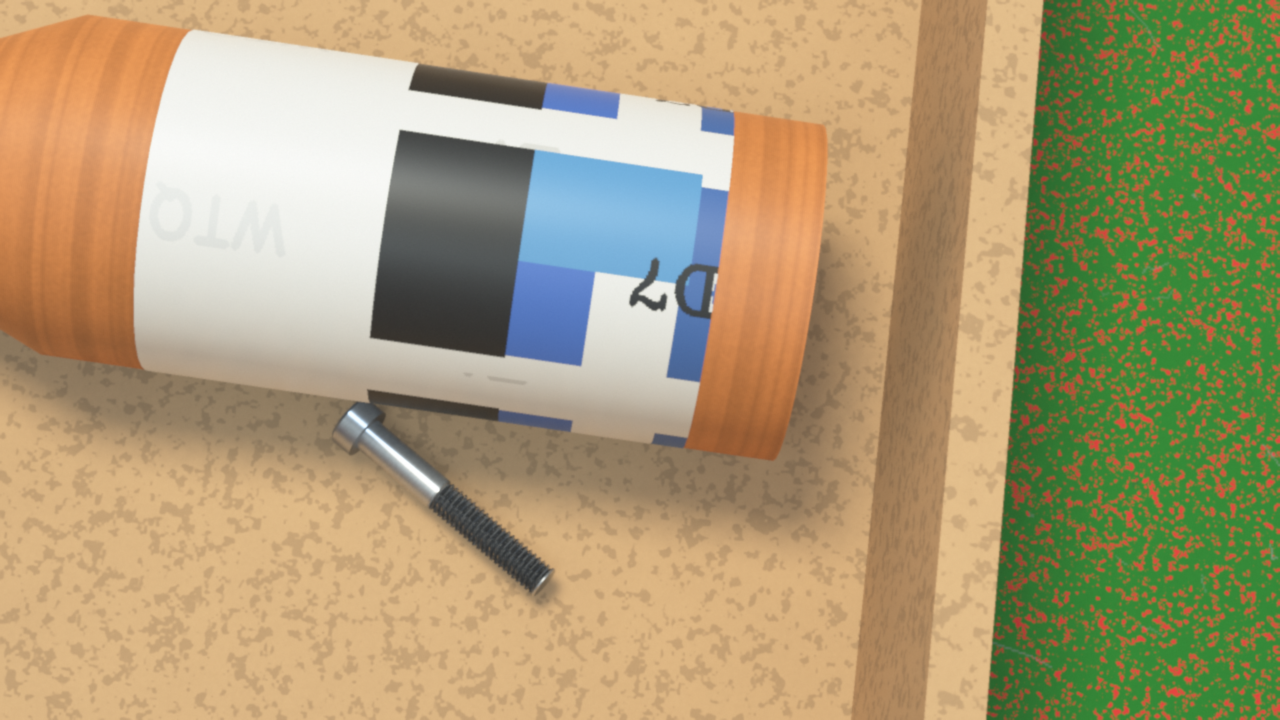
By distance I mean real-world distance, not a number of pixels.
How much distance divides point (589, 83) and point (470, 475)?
7.7 cm

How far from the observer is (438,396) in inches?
15.52

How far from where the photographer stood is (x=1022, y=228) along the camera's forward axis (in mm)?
367

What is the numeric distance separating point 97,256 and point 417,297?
0.162ft

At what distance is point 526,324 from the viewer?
38.2cm

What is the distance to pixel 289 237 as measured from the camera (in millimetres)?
378

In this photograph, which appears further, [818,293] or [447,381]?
[818,293]

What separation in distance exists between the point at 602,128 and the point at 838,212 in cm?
7.1

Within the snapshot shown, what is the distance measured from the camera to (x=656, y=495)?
0.424 m

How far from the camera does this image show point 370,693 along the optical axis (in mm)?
409

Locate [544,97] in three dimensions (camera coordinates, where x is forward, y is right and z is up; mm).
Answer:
(393, -15, 42)

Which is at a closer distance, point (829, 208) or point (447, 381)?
point (447, 381)

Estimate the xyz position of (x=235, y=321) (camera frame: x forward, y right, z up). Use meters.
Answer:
(0.384, -0.063, 0.006)

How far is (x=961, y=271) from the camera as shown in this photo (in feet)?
1.201

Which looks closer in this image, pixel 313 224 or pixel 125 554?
pixel 313 224

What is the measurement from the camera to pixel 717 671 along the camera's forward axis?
415 mm

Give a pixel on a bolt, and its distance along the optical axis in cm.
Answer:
[438,493], 41.4 cm

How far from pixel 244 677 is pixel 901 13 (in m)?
0.170
